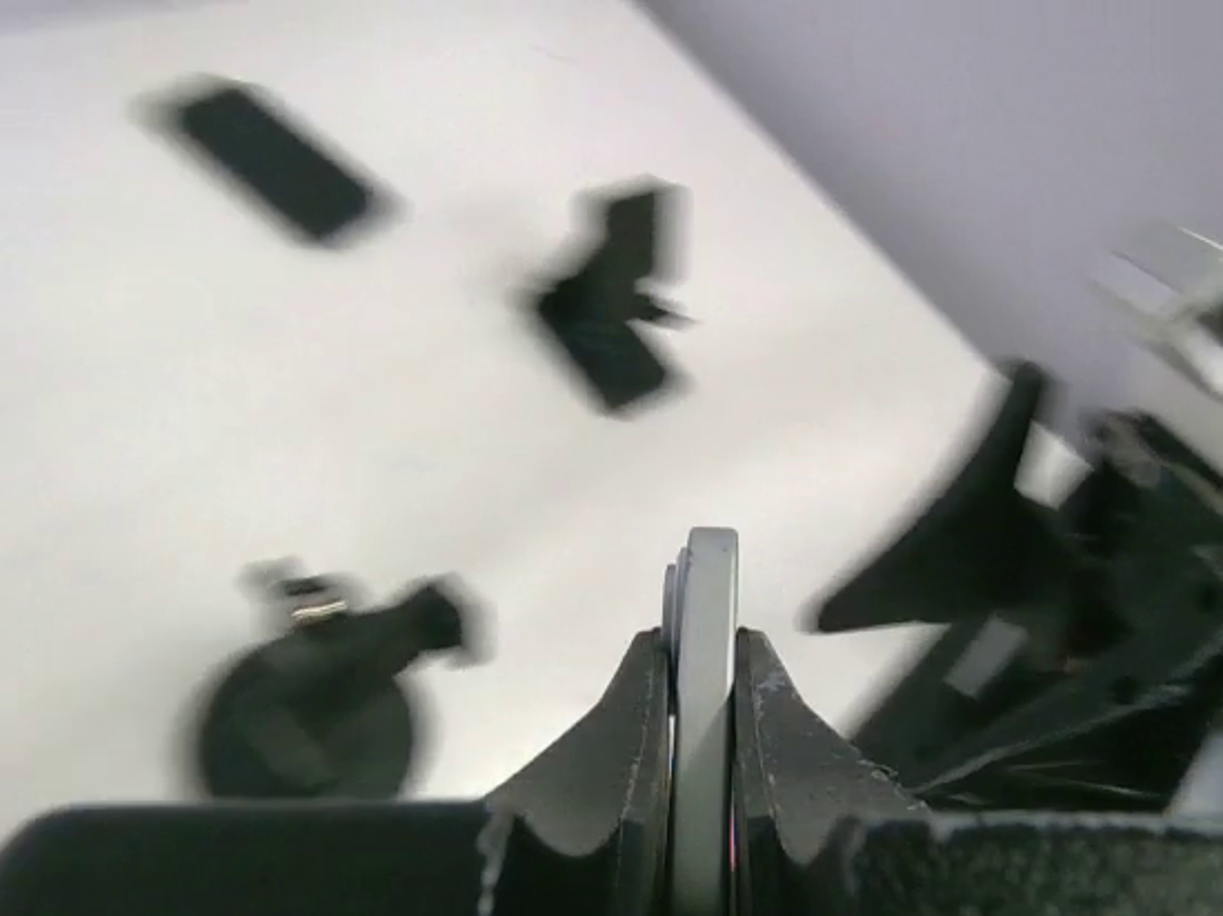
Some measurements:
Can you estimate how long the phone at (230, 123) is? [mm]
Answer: 135 mm
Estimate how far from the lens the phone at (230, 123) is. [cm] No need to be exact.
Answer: 58 cm
